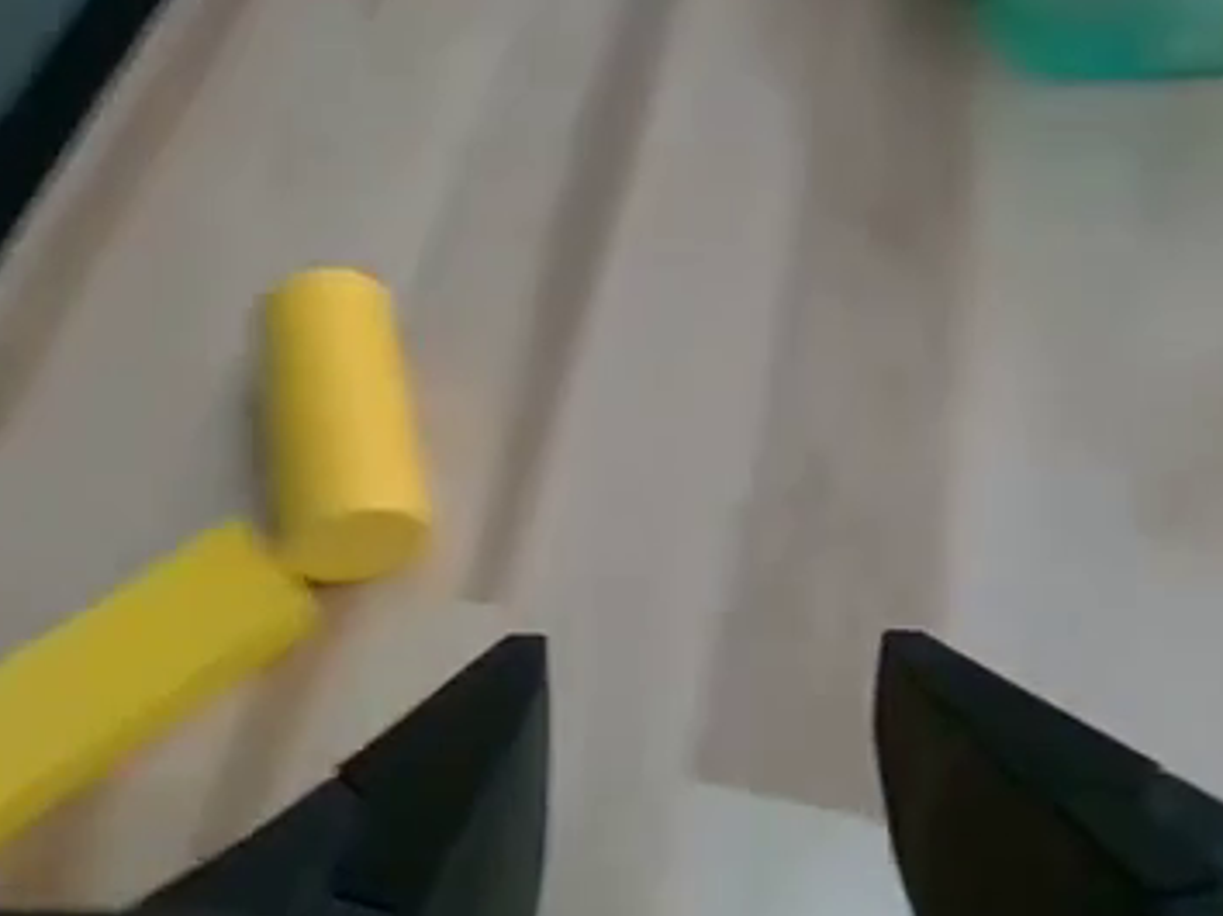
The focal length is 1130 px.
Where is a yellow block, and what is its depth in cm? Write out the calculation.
Pixel: (43, 724)
Edge pixels: (60, 626), (139, 744)
Span in the image = sqrt((139 - 60)^2 + (744 - 626)^2) = 142 px
Physical span: about 2.6 cm
Depth = focal length * physical span / span in the image = 1130 * 2.6 / 142 = 20.7 cm
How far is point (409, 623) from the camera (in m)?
0.23
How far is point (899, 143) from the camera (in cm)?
30.6
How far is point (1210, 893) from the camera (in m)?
0.06
